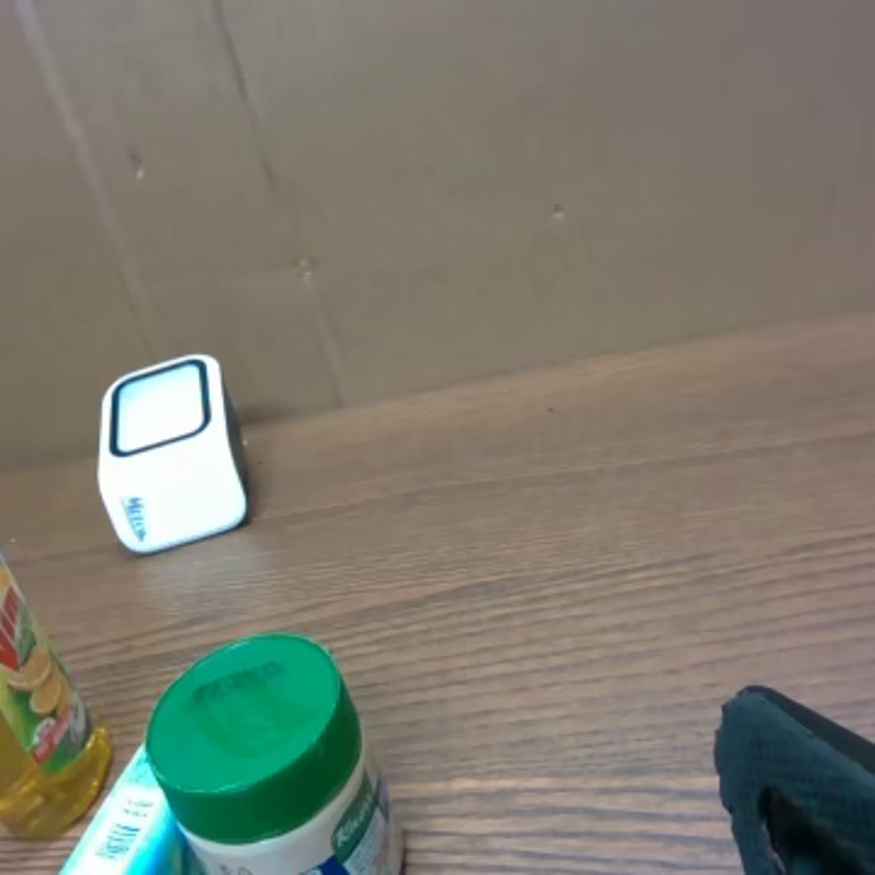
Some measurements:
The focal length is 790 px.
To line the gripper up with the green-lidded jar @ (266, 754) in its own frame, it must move 4.4 inches down.
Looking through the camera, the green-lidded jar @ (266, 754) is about 9.1 inches away.
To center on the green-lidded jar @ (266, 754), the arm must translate left.
